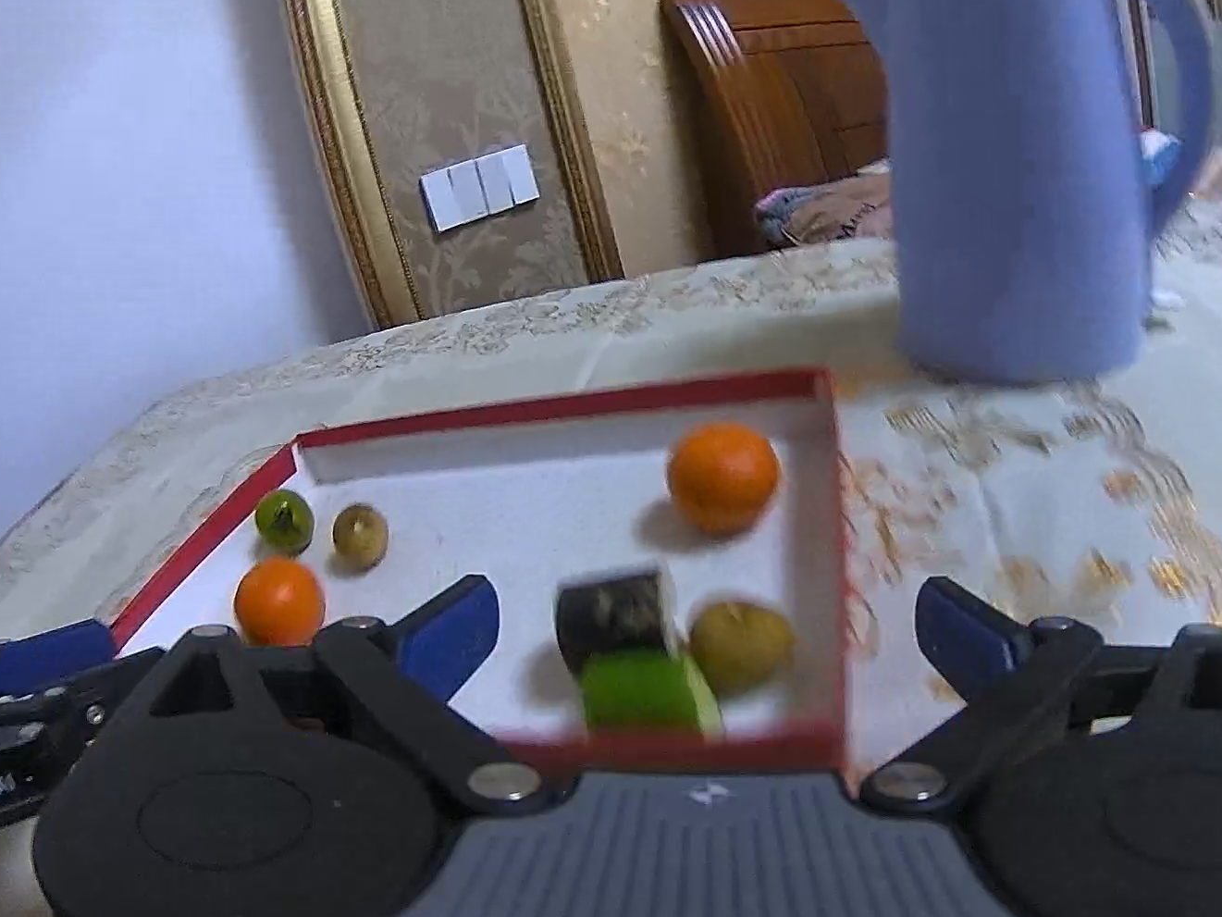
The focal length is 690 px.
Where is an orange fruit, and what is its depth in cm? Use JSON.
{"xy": [723, 465], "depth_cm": 25.3}
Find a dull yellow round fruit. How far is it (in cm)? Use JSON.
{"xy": [738, 640], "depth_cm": 18.6}
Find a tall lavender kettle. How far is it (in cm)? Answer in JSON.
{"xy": [1031, 215], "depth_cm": 29.1}
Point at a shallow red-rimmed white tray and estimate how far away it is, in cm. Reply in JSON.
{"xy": [533, 494], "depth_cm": 31.9}
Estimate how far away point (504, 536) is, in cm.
29.4
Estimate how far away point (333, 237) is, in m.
0.925
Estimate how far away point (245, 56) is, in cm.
75.7
